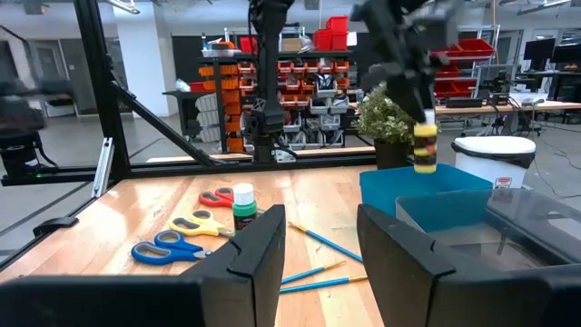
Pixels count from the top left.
Is the arm lined up on the cap seen at (x=242, y=189), give or take 5cm?
Answer:
no
how far is the bottle seen at (x=245, y=208) away from the gripper tips
Answer in centimetres. Number only.
Answer:
29.5
how far ahead along the gripper direction is the cap seen at (x=242, y=189)
Answer in centimetres. Number only.
Answer:
26.0
